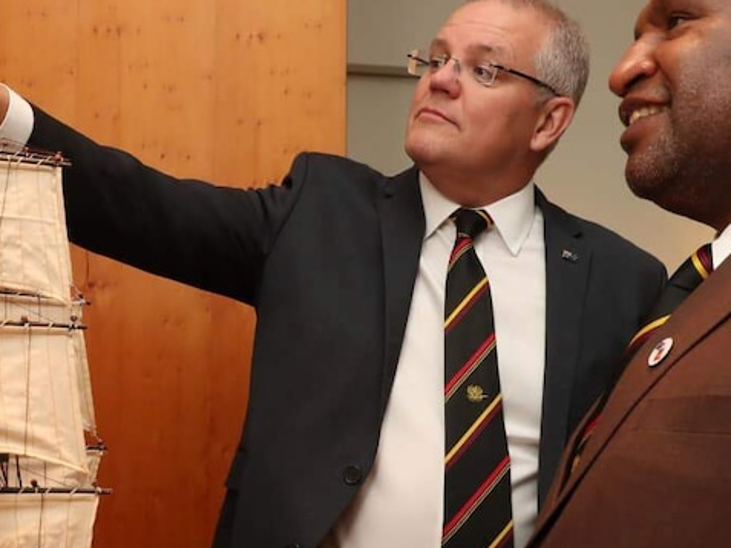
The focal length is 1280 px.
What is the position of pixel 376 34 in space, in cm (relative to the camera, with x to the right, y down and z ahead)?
(4, -84, 450)

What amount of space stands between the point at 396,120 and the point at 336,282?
8.39ft

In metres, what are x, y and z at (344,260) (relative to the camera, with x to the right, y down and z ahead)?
(-0.04, -0.02, 2.14)

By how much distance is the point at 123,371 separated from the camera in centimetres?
280

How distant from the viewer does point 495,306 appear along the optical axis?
2141 mm

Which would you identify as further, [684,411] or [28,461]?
[28,461]

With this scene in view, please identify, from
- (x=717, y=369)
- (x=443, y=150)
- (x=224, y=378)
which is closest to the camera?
(x=717, y=369)

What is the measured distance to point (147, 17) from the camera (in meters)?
2.92

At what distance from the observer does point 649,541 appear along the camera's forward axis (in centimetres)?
121

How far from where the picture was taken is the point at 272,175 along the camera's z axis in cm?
291

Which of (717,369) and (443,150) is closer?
(717,369)

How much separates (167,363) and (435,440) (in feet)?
3.20

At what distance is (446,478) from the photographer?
1960mm

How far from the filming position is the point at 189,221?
2.09m

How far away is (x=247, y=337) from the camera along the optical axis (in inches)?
112

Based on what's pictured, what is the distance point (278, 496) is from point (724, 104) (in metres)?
0.91

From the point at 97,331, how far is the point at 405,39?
2131 millimetres

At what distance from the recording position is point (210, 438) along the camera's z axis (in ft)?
9.23

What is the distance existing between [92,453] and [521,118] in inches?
38.7

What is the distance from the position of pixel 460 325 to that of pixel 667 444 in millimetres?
853

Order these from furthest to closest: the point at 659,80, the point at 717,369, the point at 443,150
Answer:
the point at 443,150
the point at 659,80
the point at 717,369

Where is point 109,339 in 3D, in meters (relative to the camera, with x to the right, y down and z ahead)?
(-0.56, 0.14, 2.79)

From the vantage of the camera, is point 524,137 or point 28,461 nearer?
point 28,461
